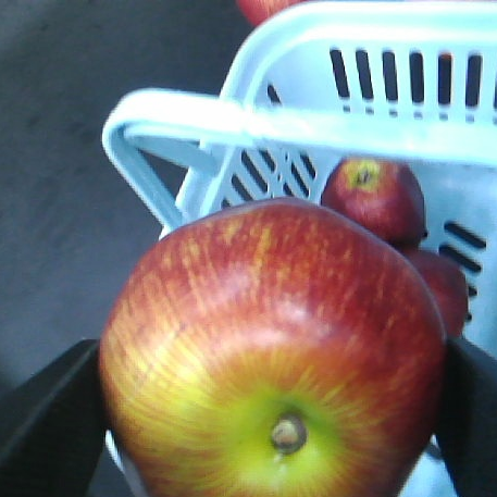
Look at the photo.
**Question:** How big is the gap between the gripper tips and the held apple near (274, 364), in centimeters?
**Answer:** The distance from the fingertips to the held apple near (274, 364) is 2.4 cm.

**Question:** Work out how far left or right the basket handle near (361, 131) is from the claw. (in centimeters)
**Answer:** Taken left-right from the claw, the basket handle near (361, 131) is located 2.9 cm right.

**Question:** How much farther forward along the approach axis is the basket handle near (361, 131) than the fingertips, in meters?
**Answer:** Projected onto the approach axis, the distance from the fingertips to the basket handle near (361, 131) comes to 0.071 m.

